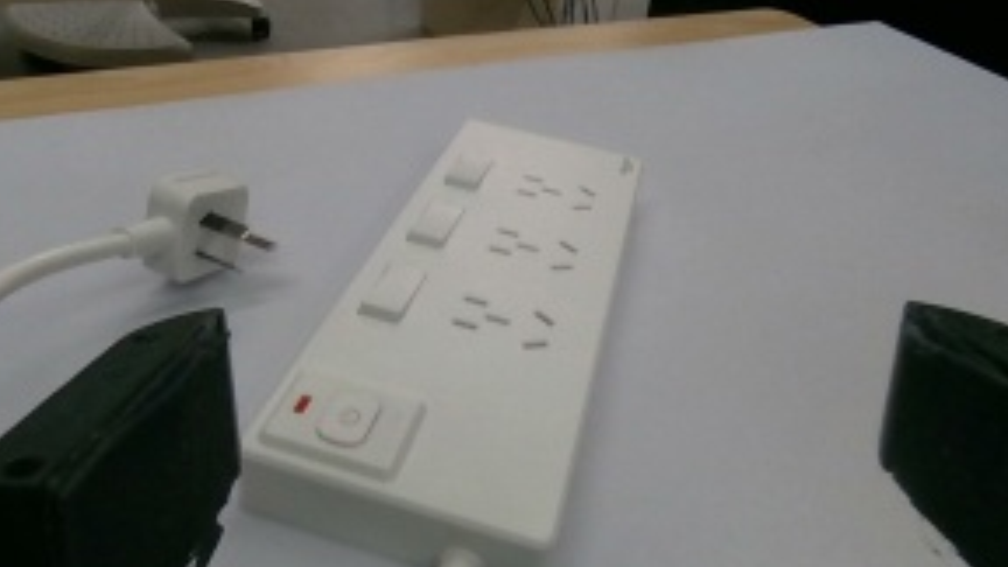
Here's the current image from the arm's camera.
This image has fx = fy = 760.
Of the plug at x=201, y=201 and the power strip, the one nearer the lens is the power strip.
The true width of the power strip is 0.08 meters.
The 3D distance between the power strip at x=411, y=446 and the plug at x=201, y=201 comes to 0.12 meters.
